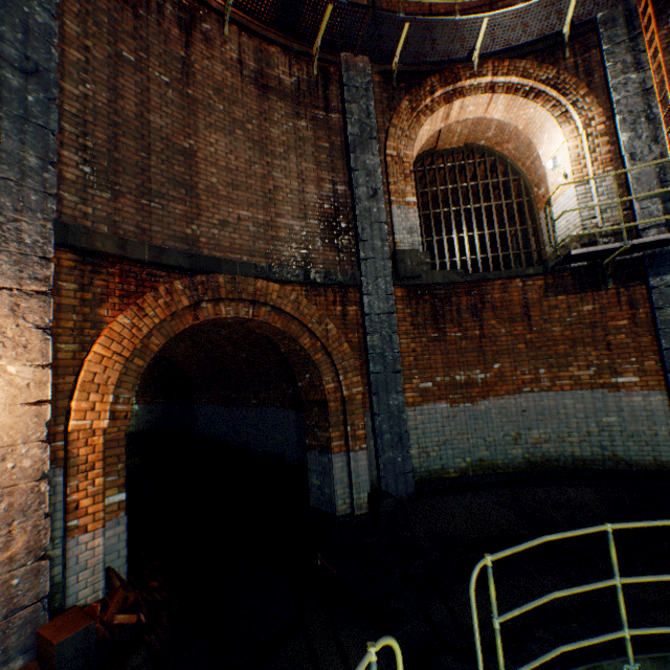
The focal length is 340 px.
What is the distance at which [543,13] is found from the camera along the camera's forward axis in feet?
22.3

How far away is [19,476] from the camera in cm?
326

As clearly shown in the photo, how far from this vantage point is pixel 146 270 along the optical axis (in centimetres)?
472

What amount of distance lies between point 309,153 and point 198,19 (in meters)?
2.81

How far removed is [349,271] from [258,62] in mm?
4465

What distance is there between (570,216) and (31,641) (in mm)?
10511

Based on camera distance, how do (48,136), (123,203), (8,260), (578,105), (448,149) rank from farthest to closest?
(448,149) > (578,105) > (123,203) > (48,136) > (8,260)

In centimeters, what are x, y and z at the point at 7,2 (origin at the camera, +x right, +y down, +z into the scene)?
(-358, -364, 367)

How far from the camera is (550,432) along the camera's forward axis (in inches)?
264

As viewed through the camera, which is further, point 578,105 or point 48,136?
point 578,105

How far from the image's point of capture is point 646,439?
20.5 feet

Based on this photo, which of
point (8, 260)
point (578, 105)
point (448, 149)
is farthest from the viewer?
point (448, 149)

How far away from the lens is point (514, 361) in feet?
22.9

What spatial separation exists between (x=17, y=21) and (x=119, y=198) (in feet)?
6.30

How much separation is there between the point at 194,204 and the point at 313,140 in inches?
121

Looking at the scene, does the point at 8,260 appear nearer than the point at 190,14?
Yes

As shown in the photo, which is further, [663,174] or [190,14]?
[663,174]

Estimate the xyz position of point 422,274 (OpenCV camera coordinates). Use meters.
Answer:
(1.85, -1.27, 7.08)

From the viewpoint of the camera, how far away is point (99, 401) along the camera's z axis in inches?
156

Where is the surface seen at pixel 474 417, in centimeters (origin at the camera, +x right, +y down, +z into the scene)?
(287, 169, 688)

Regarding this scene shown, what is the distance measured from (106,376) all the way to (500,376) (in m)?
6.86

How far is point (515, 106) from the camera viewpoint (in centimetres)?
776

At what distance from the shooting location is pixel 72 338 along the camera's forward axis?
12.9 ft
